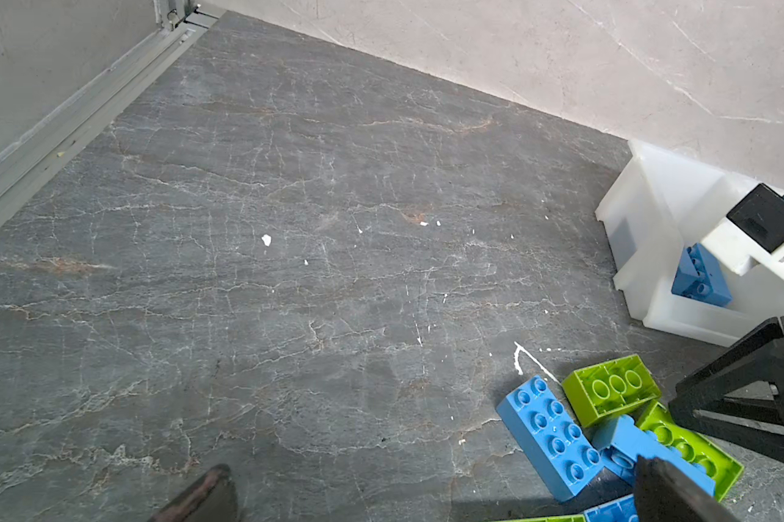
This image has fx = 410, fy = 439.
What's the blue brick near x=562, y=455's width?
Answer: 3.6 centimeters
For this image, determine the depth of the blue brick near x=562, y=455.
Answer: 24.7 centimeters
